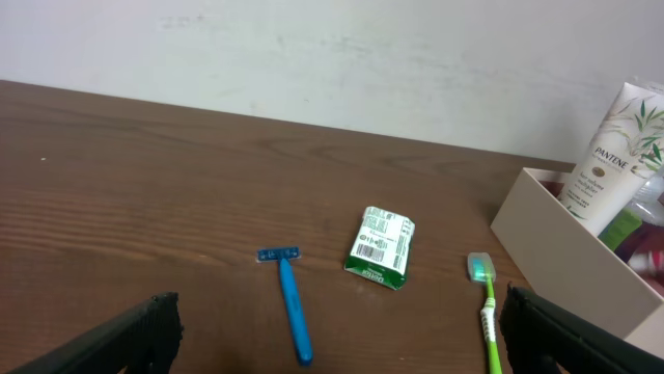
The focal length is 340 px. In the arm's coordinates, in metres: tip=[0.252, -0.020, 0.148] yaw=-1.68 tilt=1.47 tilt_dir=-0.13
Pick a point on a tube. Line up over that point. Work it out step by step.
Tube: pixel (620, 162)
Going straight down, the gripper lands: below the picture
Gap right in the picture ~ 0.263 m
Gap up in the picture ~ 0.205 m
Picture right, in the arm's axes = (cos(yaw), sin(yaw)) = (cos(-1.68), sin(-1.68)) = (-0.109, -0.994)
Picture up, in the arm's axes = (-sin(yaw), cos(yaw)) = (0.994, -0.109)
Move = gap right * picture right + gap up * picture up = 0.263 * (-0.109, -0.994) + 0.205 * (0.994, -0.109) = (0.175, -0.284) m
New position = tip + move = (0.252, -0.020) + (0.175, -0.284) = (0.427, -0.304) m
Length of the move = sqrt(0.175**2 + (-0.284)**2) = 0.334 m
Lined up before the move (within 0.02 m)? 0.334 >= 0.02, so no
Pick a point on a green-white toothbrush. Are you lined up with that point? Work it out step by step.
Green-white toothbrush: pixel (480, 265)
Going straight down, the gripper lands: below the picture
Gap right in the picture ~ 0.189 m
Gap up in the picture ~ 0.196 m
Picture right, in the arm's axes = (cos(yaw), sin(yaw)) = (cos(-1.68), sin(-1.68)) = (-0.109, -0.994)
Picture up, in the arm's axes = (-sin(yaw), cos(yaw)) = (0.994, -0.109)
Move = gap right * picture right + gap up * picture up = 0.189 * (-0.109, -0.994) + 0.196 * (0.994, -0.109) = (0.174, -0.209) m
New position = tip + move = (0.252, -0.020) + (0.174, -0.209) = (0.426, -0.229) m
Length of the move = sqrt(0.174**2 + (-0.209)**2) = 0.272 m
Lined up (within 0.02 m)? 0.272 >= 0.02, so no
